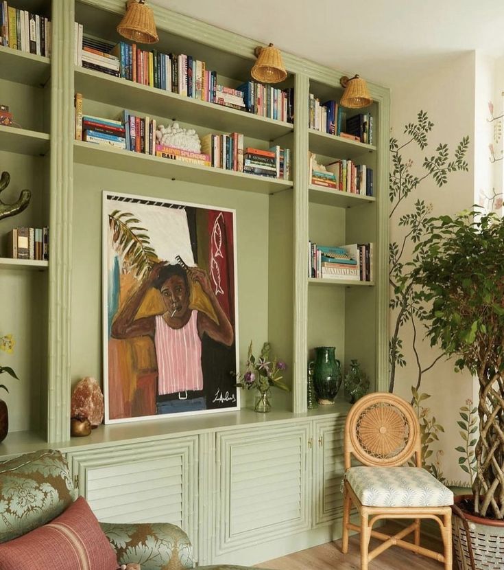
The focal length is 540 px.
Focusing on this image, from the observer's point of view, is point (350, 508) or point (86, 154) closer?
point (86, 154)

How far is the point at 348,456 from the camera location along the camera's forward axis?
3.03m

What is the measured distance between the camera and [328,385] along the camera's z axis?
3357 mm

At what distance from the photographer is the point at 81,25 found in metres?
2.54

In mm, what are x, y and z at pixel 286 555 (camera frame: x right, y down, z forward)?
(194, 1503, 2998)

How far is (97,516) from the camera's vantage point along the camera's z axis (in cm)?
241

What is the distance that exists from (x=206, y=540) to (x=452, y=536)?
129 cm

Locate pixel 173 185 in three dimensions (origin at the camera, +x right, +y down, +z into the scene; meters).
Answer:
(-0.45, -0.57, 3.10)

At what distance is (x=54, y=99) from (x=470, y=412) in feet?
8.89

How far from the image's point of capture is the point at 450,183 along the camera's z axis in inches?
128

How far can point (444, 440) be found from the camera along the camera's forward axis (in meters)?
3.22

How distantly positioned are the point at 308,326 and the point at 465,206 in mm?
1216

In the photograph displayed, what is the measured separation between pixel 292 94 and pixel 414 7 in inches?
32.2

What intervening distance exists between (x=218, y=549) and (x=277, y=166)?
211 cm

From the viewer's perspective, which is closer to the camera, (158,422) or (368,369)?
(158,422)

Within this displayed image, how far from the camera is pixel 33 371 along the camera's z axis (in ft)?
8.65

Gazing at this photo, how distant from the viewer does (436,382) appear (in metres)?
3.29

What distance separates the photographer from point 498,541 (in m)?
2.62

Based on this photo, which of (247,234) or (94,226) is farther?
(247,234)

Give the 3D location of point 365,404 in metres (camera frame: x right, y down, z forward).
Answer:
(0.65, 0.69, 3.11)

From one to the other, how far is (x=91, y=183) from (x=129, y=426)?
1.27 m
